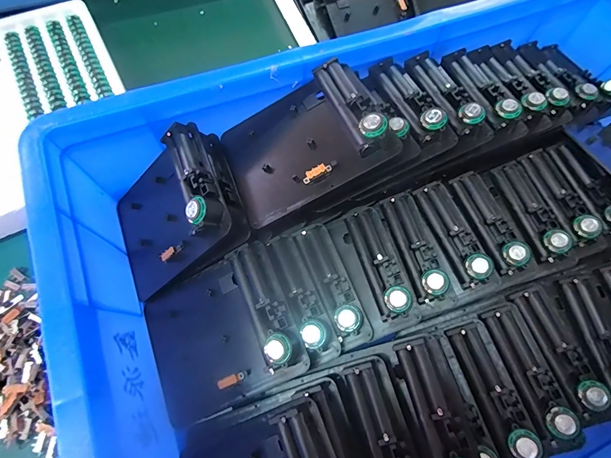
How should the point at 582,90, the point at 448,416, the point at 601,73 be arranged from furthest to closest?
the point at 601,73
the point at 582,90
the point at 448,416

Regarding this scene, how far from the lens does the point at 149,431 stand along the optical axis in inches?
9.73

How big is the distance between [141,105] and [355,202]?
193 mm

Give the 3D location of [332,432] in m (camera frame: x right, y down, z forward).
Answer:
(0.018, 0.141, 0.238)

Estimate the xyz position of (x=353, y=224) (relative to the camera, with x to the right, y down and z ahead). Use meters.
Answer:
(0.043, -0.004, 0.307)

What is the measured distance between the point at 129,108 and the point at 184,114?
0.042 metres

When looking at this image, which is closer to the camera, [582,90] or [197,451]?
[197,451]

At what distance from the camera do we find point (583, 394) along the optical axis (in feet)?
0.840

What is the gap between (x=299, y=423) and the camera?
0.728 feet

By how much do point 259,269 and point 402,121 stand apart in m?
0.163

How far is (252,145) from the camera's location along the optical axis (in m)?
0.318

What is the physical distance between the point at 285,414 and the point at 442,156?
235mm

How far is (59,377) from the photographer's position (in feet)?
0.626

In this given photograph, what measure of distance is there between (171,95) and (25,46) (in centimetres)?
31.0

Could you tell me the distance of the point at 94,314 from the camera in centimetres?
22.9

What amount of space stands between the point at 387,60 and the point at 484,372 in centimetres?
27.9

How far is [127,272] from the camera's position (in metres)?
0.325

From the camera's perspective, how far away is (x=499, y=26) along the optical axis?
0.350m

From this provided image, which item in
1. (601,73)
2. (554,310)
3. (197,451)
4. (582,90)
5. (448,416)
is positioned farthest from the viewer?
(601,73)

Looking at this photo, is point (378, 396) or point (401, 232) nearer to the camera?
point (378, 396)

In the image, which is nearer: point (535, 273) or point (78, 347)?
point (78, 347)

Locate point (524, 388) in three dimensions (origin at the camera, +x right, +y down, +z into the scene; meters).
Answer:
(0.166, 0.121, 0.261)

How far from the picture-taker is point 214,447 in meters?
0.263
